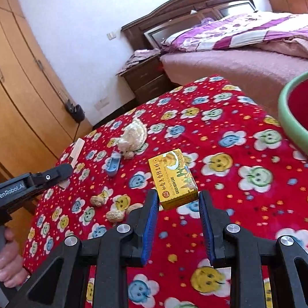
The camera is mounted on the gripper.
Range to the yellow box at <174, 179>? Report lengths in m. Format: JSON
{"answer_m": 0.121}
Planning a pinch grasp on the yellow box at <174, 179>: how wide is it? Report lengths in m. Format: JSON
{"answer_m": 0.026}
